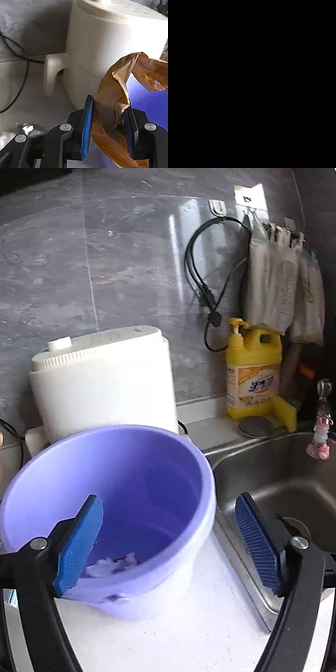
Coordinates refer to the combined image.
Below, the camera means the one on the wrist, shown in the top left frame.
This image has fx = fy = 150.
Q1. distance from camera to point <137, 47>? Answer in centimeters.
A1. 24.1 centimeters, roughly.

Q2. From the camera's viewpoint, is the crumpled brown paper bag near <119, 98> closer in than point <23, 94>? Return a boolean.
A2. true

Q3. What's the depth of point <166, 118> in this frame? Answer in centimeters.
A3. 29.1 centimeters.

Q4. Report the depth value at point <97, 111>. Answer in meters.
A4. 0.121 meters from the camera.

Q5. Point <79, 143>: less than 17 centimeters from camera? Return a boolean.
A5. true

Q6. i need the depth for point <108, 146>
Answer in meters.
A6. About 0.117 meters from the camera.

